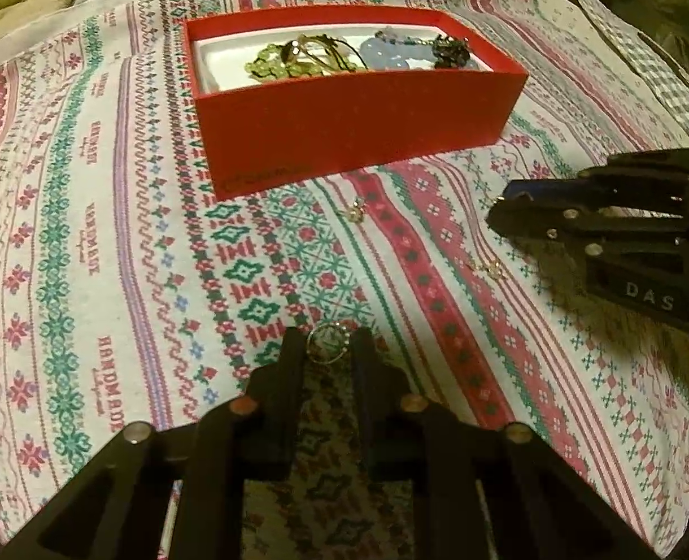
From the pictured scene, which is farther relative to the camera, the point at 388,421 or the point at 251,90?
the point at 251,90

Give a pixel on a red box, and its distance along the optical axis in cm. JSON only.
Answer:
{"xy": [356, 121], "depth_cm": 14.3}

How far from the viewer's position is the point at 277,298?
13.3 centimetres

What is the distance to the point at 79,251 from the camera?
12.7cm

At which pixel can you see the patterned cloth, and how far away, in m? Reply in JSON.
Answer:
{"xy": [57, 247], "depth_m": 0.125}

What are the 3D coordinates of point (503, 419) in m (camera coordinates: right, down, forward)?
(0.063, 0.056, 0.120)

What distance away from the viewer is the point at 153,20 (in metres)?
0.220

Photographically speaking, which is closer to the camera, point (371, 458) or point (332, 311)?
point (371, 458)

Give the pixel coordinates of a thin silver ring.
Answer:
(329, 342)

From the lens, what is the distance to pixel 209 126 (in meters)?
0.114

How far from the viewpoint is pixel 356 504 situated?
97mm

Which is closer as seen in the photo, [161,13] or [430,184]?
[430,184]

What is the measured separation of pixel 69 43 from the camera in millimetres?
195

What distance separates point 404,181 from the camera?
0.553ft

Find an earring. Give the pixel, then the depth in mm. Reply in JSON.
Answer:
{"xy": [356, 210], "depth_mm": 156}

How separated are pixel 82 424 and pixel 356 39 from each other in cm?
24.5

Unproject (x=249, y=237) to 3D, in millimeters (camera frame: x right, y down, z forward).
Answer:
(-40, -18, 142)

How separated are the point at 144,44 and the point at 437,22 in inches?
10.15

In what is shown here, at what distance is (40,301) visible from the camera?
0.370ft

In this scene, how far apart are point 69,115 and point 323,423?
0.812 feet

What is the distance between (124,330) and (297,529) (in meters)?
0.098
